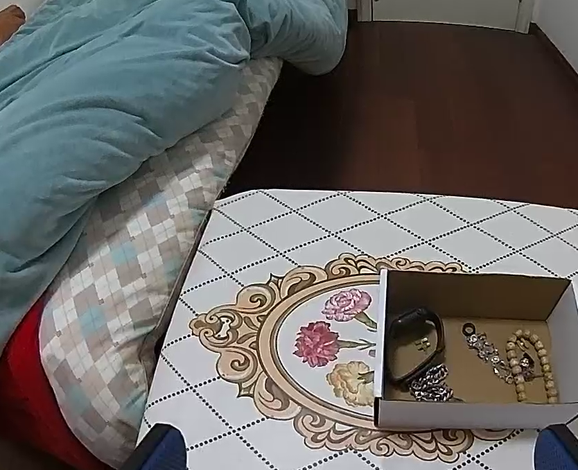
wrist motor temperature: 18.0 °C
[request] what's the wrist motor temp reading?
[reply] The wrist motor temperature reads 18.0 °C.
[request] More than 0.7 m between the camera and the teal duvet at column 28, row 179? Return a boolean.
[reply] False
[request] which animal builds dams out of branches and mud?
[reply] The beaver
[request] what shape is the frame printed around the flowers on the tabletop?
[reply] It's an oval with scrolled, ornate edges.
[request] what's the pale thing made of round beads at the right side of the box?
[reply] A beaded bracelet
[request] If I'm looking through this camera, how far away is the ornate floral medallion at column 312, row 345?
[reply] 0.400 m.
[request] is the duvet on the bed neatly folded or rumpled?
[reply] Rumpled
